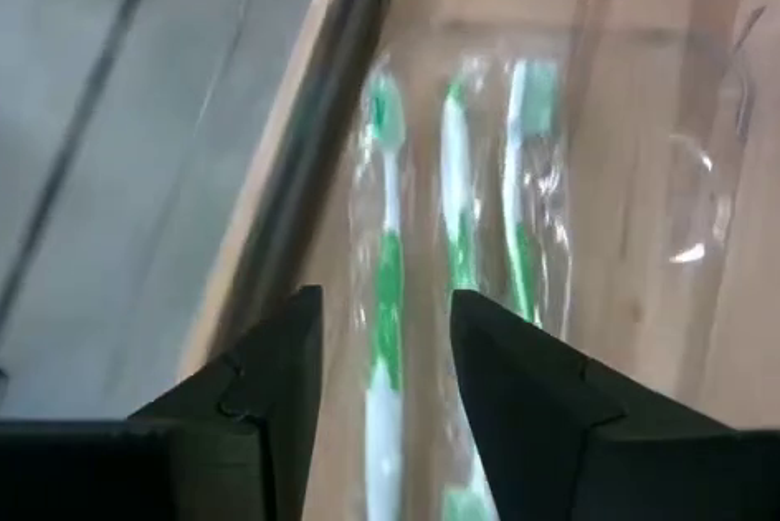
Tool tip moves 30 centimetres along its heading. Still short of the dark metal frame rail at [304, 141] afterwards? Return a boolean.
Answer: false
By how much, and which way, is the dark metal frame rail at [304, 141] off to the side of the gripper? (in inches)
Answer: left by 1.1 inches
